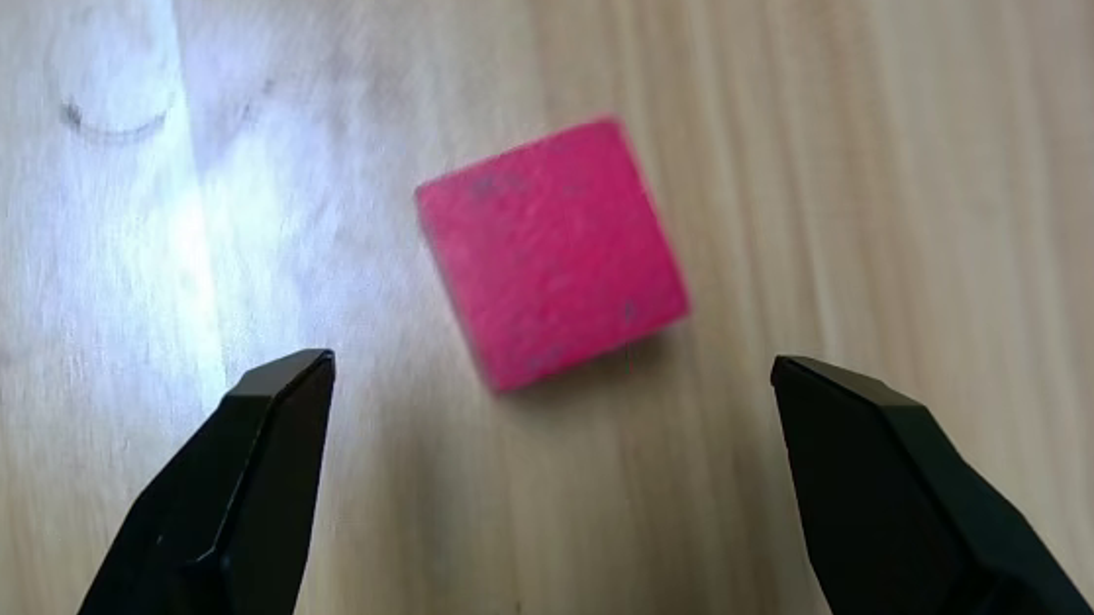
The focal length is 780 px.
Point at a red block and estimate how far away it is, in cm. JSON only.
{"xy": [553, 255], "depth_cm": 14.7}
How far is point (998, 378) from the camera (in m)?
0.187
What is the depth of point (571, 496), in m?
0.179
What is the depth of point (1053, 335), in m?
0.188
